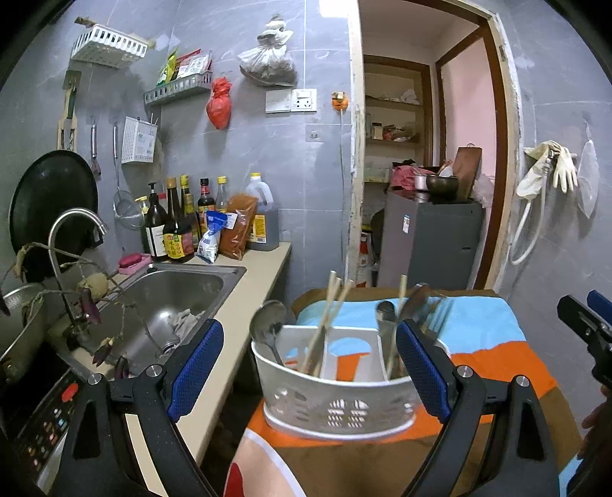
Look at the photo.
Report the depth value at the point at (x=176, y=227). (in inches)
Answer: roughly 25.0 in
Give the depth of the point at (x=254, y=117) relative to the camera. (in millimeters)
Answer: roughly 687 mm
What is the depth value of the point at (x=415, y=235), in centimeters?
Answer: roughly 115.2 cm
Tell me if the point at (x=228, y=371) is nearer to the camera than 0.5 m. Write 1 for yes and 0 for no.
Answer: 1
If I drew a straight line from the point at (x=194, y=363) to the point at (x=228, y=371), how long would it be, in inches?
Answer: roughly 11.0 in
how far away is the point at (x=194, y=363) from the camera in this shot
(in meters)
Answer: roughly 0.077 m
